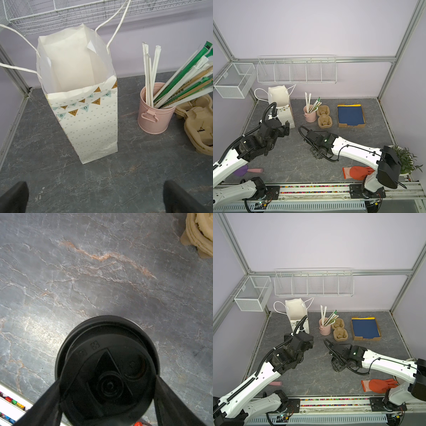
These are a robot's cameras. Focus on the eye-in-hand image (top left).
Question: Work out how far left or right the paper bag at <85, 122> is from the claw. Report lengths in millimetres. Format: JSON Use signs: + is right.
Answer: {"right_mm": -11}

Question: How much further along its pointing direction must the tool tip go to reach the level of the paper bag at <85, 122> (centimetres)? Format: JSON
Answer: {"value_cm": 17.2}

